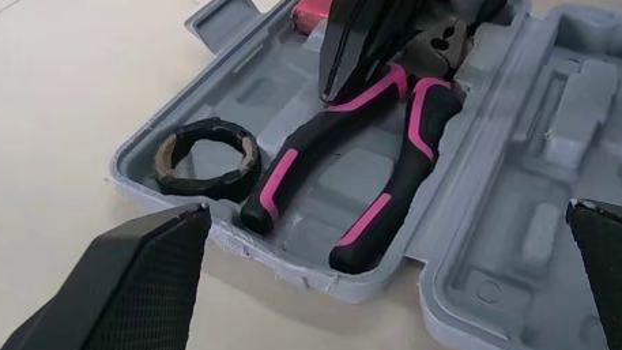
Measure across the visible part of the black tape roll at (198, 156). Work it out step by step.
Physical span ≈ 4.6 cm
Endpoints: (156, 152), (261, 164)
Span in pixels = sqrt((261 - 156)^2 + (164 - 152)^2) = 106 px
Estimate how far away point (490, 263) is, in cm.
18.8
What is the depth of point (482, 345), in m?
0.157
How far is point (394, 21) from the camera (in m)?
0.232
